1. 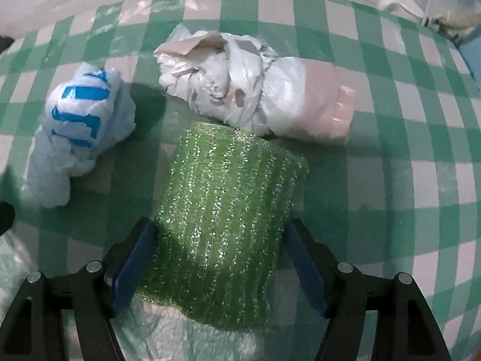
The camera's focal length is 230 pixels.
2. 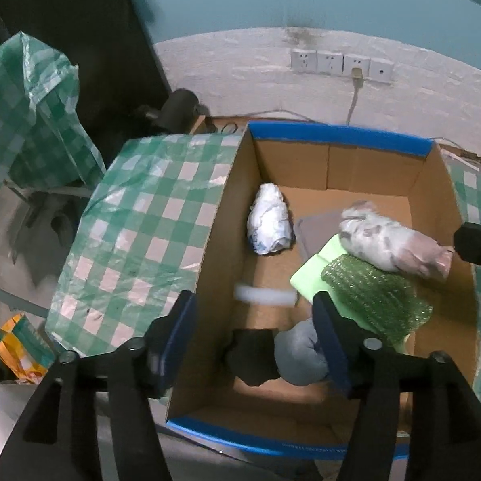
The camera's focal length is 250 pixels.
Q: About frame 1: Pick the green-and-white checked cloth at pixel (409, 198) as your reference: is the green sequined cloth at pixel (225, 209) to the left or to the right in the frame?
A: Left
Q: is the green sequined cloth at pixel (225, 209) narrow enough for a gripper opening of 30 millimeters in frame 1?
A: No
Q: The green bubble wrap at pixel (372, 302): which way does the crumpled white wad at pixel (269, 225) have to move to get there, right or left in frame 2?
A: Right
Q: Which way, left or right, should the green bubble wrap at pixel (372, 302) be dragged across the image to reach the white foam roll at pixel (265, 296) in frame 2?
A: Left
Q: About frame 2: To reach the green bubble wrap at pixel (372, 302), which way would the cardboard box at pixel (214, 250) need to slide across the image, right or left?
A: Right
